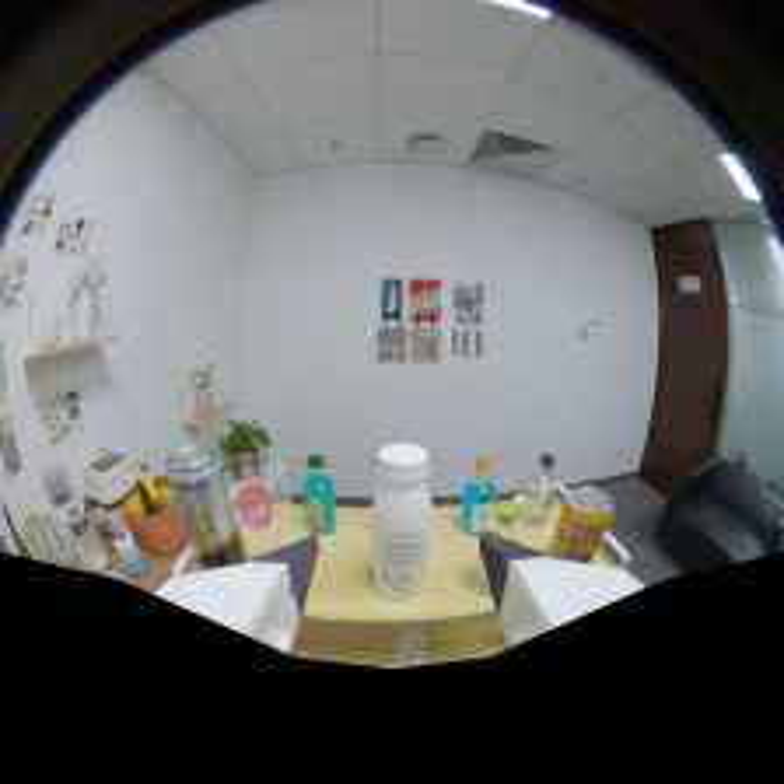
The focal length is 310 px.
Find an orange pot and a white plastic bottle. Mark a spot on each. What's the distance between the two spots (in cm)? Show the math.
Orange pot: at (166, 533), depth ≈ 57.7 cm
White plastic bottle: at (400, 523), depth ≈ 22.4 cm
Gap in the image plane ≈ 66.5 cm
Depth gap = 57.7 − 22.4 = 35.3 cm
Straight-line distance = √(gap in the image plane² + depth gap²) = √(66.5² + 35.3²) = 75.3 cm
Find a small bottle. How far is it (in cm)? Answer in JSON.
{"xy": [316, 491], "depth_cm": 33.2}
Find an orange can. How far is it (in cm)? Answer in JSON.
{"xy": [586, 512], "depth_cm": 22.1}
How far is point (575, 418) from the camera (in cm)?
217.7
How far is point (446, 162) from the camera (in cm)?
169.7
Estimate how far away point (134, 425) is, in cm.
86.9
